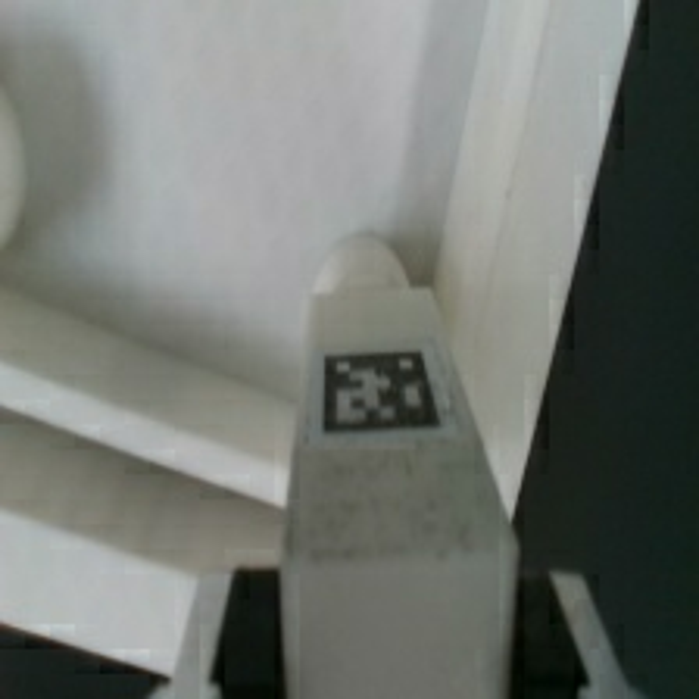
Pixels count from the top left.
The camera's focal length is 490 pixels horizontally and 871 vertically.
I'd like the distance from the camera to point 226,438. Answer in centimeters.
about 13.2 cm
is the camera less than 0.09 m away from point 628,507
no
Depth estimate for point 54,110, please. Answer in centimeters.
about 13.4 cm
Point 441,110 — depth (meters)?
about 0.141 m
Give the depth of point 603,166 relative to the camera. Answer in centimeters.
about 15.0 cm
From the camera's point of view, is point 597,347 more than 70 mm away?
yes
